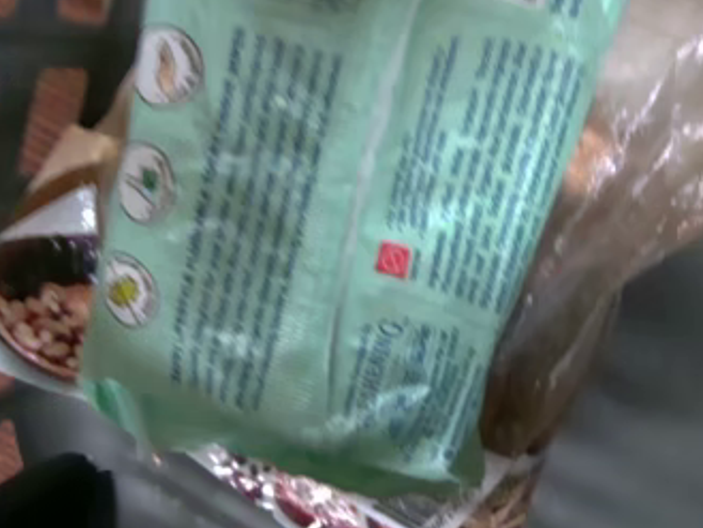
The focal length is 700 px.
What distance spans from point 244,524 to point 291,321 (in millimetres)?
129

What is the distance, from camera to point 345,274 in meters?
0.110

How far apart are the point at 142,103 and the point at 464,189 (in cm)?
5.0

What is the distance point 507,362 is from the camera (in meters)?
0.117

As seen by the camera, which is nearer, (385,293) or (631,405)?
(385,293)

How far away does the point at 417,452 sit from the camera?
0.112 metres

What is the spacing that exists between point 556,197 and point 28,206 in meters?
0.110

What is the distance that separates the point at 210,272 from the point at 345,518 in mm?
76

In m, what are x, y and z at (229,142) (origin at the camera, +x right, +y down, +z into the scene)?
(-0.018, -0.018, 0.106)

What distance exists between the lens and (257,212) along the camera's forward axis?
109 mm

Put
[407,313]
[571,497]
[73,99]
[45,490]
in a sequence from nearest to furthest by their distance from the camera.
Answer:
[45,490], [407,313], [73,99], [571,497]

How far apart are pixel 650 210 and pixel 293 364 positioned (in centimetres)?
6.6

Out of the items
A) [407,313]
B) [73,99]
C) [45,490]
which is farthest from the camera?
[73,99]

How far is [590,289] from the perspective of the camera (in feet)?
0.384

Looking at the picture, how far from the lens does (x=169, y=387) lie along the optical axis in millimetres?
118

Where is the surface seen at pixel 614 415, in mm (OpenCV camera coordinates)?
(63, 37, 162)

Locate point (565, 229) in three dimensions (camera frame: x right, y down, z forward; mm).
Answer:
(35, -5, 109)

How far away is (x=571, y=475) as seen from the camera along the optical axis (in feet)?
0.561

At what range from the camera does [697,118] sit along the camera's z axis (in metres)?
0.109

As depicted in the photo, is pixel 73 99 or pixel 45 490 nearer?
pixel 45 490

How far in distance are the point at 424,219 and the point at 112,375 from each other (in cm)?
5.9

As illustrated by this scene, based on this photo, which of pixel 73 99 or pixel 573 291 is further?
pixel 73 99

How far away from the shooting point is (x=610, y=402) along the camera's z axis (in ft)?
0.527
